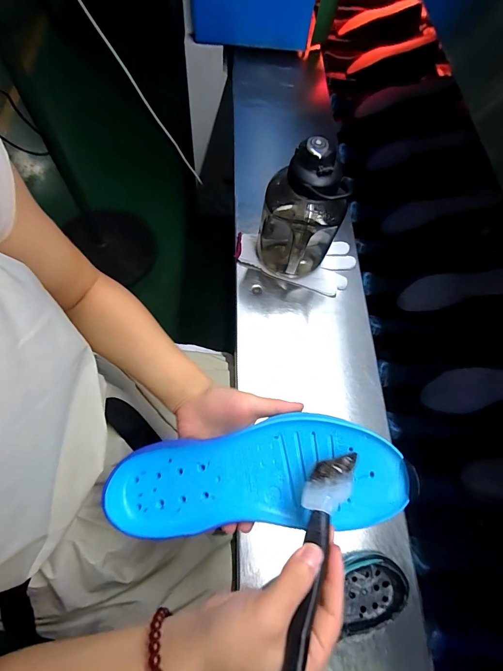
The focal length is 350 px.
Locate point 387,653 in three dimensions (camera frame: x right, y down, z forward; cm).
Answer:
(16.8, 39.3, 43.1)

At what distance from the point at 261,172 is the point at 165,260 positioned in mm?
912

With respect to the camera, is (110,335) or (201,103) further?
(201,103)

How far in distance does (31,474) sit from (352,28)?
151.4cm

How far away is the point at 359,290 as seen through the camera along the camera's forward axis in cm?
64.7

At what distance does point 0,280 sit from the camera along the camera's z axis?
206 mm

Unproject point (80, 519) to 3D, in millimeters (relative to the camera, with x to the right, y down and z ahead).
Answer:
(-172, 186, 351)

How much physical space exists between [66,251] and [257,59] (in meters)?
0.912

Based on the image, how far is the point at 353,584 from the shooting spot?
438 mm

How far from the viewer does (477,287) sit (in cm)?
65.4

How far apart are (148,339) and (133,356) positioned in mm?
25

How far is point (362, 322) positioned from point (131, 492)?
0.462 metres

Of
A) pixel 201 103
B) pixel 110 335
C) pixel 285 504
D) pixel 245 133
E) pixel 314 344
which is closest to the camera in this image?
pixel 285 504

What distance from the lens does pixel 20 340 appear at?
216 mm

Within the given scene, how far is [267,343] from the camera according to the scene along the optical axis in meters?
0.614

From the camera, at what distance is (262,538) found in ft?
1.559

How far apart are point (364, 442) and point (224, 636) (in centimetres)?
16.7

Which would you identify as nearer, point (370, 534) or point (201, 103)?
point (370, 534)

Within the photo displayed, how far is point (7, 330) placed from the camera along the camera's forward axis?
207 millimetres

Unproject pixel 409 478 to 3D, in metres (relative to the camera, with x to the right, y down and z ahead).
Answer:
(0.124, 0.112, 0.273)

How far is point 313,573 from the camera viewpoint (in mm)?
229

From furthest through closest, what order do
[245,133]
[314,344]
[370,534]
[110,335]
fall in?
[245,133] → [314,344] → [370,534] → [110,335]
